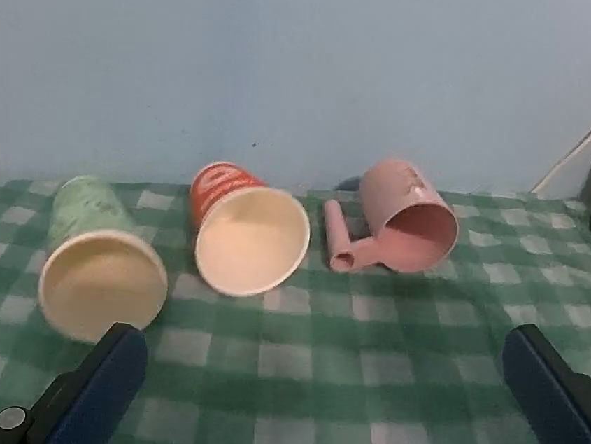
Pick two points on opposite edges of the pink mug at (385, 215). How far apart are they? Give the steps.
Real size ≈ 12.3 cm
Edge pixels: (324, 215), (454, 215)
Apparent size = 454 - 324 = 130 px
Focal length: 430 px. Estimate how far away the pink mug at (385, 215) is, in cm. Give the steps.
Depth = focal length * real size / apparent size = 430 * 12.3 / 130 = 40.7 cm
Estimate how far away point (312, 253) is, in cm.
38.3
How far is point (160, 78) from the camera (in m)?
0.399
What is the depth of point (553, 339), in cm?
31.5
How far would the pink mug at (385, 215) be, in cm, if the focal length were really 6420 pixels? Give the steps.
Depth = focal length * real size / apparent size = 6420 * 12.3 / 130 = 607.4 cm
